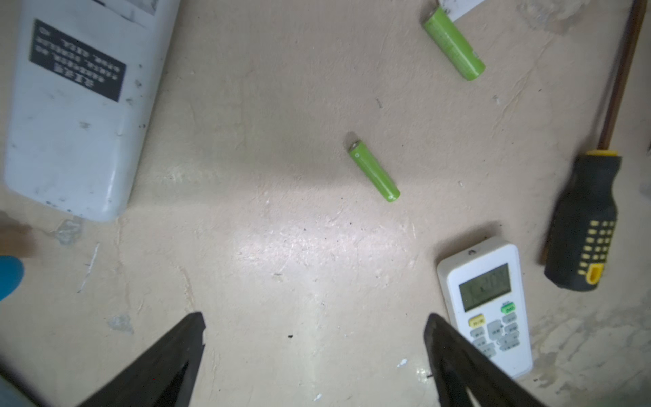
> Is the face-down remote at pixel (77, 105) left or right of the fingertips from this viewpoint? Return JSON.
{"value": "left"}
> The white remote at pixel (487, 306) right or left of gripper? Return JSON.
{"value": "right"}
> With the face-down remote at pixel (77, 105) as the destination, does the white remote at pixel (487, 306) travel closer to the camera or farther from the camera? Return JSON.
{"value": "closer"}
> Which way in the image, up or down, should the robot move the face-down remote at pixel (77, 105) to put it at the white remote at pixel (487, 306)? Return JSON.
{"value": "down"}
